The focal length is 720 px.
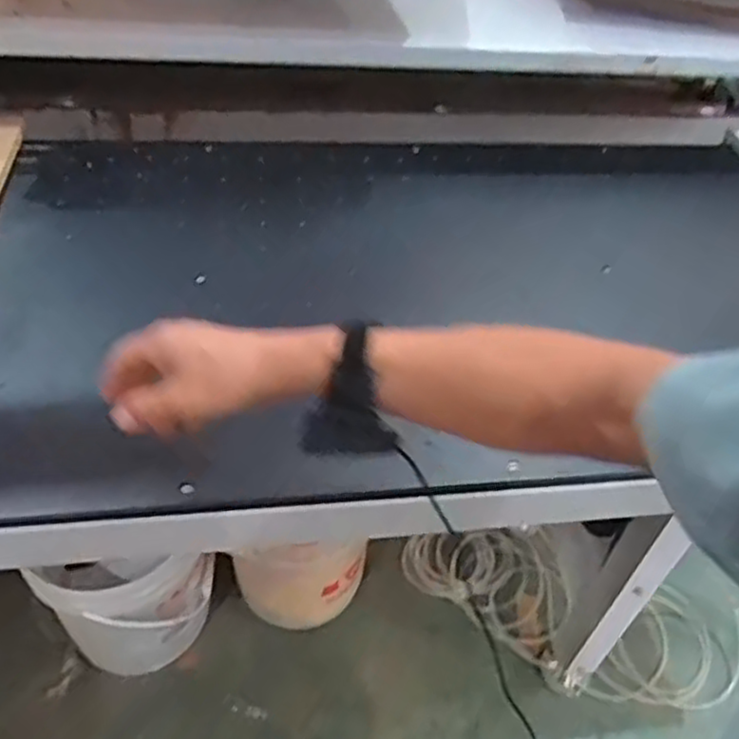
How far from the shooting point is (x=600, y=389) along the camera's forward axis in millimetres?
442

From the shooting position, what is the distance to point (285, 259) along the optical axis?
2.902 ft

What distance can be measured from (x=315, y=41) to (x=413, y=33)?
0.144 m

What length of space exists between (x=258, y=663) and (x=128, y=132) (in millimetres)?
990

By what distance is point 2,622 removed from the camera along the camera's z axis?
1346 mm

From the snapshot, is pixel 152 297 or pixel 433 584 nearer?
pixel 152 297

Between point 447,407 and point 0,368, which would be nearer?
point 447,407

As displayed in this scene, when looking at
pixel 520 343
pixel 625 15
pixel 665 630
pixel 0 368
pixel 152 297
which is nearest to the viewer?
pixel 520 343

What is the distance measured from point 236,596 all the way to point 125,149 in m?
0.869

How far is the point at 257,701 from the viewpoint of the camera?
54.13 inches

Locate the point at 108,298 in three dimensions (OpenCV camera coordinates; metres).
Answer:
(-0.286, -0.079, 0.796)

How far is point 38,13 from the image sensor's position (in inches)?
37.45

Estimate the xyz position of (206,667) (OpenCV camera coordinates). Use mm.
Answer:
(-303, 553, 1392)

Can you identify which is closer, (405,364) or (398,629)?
(405,364)

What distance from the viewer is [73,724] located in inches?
52.89

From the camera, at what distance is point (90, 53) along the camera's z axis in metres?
0.995

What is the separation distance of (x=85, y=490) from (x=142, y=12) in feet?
2.198

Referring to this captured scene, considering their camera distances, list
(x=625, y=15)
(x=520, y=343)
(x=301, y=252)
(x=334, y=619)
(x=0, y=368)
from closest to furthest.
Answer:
(x=520, y=343), (x=0, y=368), (x=301, y=252), (x=625, y=15), (x=334, y=619)

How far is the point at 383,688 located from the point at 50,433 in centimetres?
92.4

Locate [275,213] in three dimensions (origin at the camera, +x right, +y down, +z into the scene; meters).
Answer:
(-0.119, -0.200, 0.914)

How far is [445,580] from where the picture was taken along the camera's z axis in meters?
1.514

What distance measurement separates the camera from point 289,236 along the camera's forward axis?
2.981ft

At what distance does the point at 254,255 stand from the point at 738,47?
2.588ft
